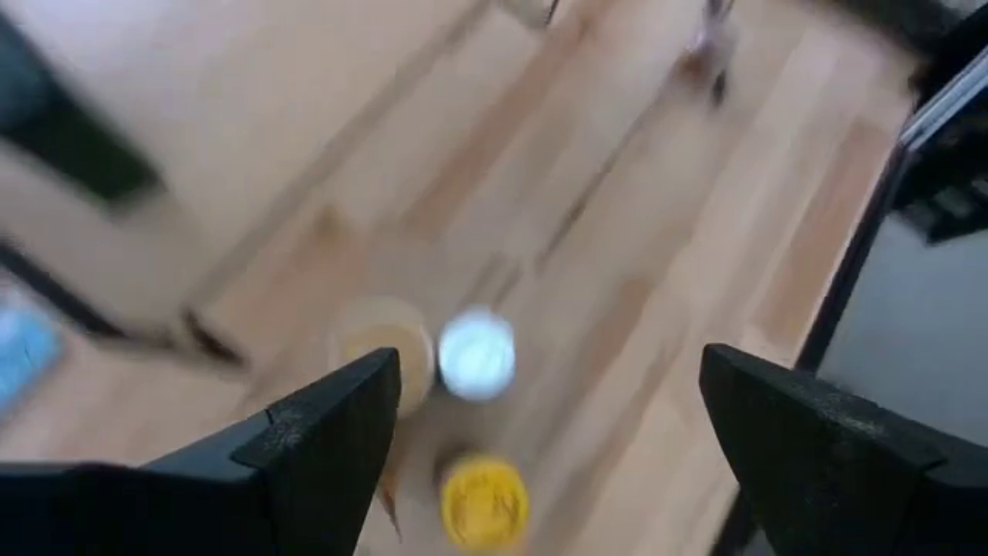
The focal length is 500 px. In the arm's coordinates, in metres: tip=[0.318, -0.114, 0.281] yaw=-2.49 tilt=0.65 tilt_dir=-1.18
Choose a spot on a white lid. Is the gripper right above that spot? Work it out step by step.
White lid: at (474, 354)
Going straight down, the gripper lands at: (443, 407)
Offset right in the picture ≈ 0.009 m
Offset up in the picture ≈ 0.026 m
Picture right, in the arm's axes = (cos(yaw), sin(yaw)) = (cos(-2.49), sin(-2.49)) = (-0.795, -0.606)
Picture up, in the arm's axes = (-sin(yaw), cos(yaw)) = (0.606, -0.795)
Move = offset right * picture right + offset up * picture up = 0.009 * (-0.795, -0.606) + 0.026 * (0.606, -0.795) = (0.009, -0.026) m
Goal = tip + move = (0.318, -0.114) + (0.009, -0.026) = (0.327, -0.140) m
Distance to move = sqrt(0.009^2 + (-0.026)^2) = 0.028 m
Lined up (within 0.02 m)? 0.028 >= 0.02, so no
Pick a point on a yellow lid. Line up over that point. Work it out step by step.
Yellow lid: at (482, 502)
Going straight down, the gripper lands at: (443, 407)
Offset right in the picture ≈ 0.013 m
Offset up in the picture ≈ -0.053 m
Picture right, in the arm's axes = (cos(yaw), sin(yaw)) = (cos(-2.49), sin(-2.49)) = (-0.795, -0.606)
Picture up, in the arm's axes = (-sin(yaw), cos(yaw)) = (0.606, -0.795)
Move = offset right * picture right + offset up * picture up = 0.013 * (-0.795, -0.606) + (-0.053) * (0.606, -0.795) = (-0.042, 0.034) m
Goal = tip + move = (0.318, -0.114) + (-0.042, 0.034) = (0.276, -0.080) m
Distance to move = sqrt((-0.042)^2 + 0.034^2) = 0.054 m
Lined up already (within 0.02 m)? 0.054 >= 0.02, so no
